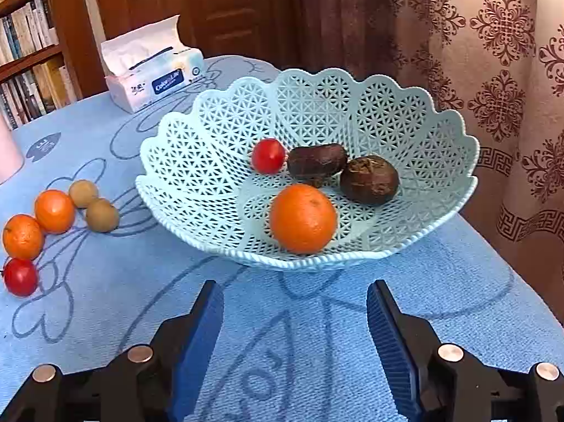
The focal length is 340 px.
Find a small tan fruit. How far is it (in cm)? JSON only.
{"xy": [103, 216], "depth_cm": 22.5}
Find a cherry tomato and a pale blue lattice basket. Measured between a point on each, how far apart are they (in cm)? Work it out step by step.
Cherry tomato: pixel (269, 156), depth ~ 25.0 cm
Pale blue lattice basket: pixel (201, 188), depth ~ 23.4 cm
Difference in the image plane ~ 5.3 cm
Depth difference = 25.0 - 23.4 = 1.6 cm
Distance = sqrt(difference in the image plane**2 + depth difference**2) = sqrt(5.3**2 + 1.6**2) = 5.5 cm
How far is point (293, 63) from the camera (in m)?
1.28
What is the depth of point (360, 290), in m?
0.18
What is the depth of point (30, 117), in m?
1.06
